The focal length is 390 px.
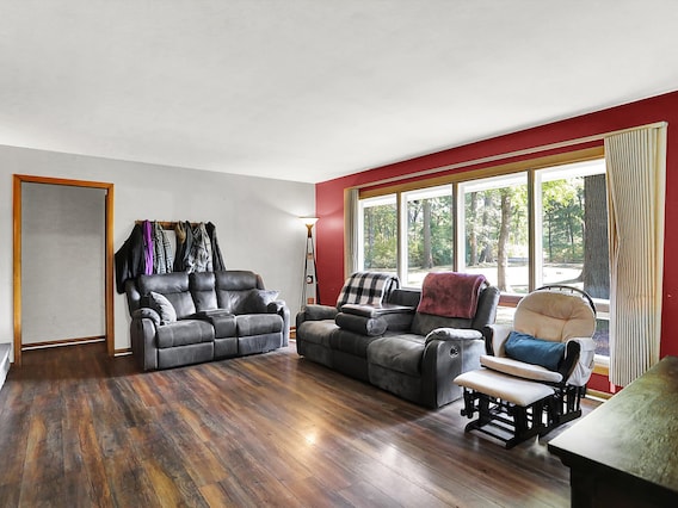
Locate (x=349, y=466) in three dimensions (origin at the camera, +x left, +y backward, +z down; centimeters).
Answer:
(-6, -238, 128)

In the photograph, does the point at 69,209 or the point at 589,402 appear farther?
the point at 69,209

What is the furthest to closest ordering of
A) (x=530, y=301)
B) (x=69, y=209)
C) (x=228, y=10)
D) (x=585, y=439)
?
(x=69, y=209)
(x=530, y=301)
(x=228, y=10)
(x=585, y=439)

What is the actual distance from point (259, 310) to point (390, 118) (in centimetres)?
318

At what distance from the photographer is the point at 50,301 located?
558cm

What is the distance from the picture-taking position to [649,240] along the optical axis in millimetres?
3217

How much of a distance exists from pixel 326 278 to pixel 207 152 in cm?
289

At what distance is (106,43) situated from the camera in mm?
2282

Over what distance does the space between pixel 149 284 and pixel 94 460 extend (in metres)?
2.84

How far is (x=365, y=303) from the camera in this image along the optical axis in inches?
185

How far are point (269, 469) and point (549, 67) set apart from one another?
3.16m

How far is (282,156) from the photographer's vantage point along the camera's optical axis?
508 cm

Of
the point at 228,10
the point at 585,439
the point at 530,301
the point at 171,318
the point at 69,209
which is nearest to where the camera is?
the point at 585,439

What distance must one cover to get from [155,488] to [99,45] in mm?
2575

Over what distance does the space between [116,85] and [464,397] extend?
11.3 feet

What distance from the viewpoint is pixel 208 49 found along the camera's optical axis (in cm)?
238

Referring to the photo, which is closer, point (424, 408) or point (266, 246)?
point (424, 408)

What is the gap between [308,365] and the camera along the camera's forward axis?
15.0 feet

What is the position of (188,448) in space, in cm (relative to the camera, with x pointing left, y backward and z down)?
(100, -257, 129)

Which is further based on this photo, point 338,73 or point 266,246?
point 266,246

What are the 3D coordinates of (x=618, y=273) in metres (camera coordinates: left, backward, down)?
(-2.33, -3.37, 0.16)

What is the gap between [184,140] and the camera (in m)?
4.28

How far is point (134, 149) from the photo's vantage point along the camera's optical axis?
15.2ft
